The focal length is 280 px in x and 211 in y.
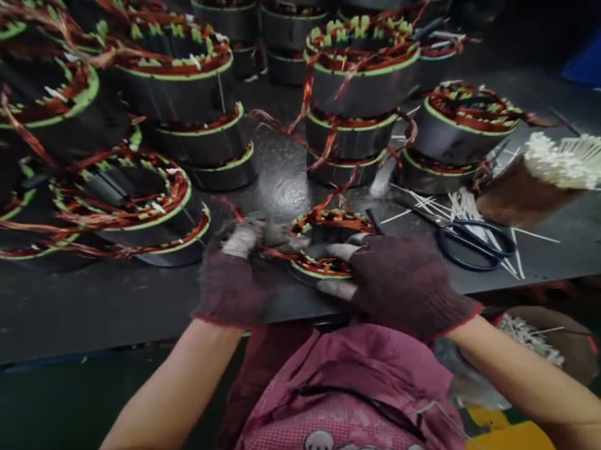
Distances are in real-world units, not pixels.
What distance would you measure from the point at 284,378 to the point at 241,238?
359 mm

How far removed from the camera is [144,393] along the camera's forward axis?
23.6 cm

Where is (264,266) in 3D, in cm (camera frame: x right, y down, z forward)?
(-3.7, 5.8, 28.5)

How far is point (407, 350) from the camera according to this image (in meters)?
0.451

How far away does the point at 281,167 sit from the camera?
508mm

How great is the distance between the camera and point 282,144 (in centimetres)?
54.1

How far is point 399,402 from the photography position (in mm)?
362

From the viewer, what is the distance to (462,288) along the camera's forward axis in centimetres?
35.1

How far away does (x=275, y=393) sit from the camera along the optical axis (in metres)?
0.395

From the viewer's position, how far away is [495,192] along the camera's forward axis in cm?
40.1

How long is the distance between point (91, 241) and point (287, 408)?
1.355ft

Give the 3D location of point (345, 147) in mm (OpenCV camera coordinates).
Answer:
(57, -126, 374)

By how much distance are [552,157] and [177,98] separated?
0.402 m

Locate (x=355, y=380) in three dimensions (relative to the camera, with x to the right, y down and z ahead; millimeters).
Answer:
(90, 340, 409)

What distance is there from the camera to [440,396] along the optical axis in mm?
410
